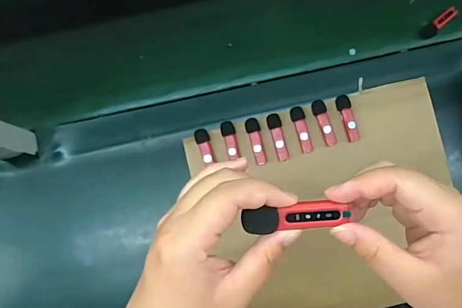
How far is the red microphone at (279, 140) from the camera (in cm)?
55.7
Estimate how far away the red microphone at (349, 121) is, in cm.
55.8
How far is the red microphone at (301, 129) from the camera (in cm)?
55.5
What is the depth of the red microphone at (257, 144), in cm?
55.5
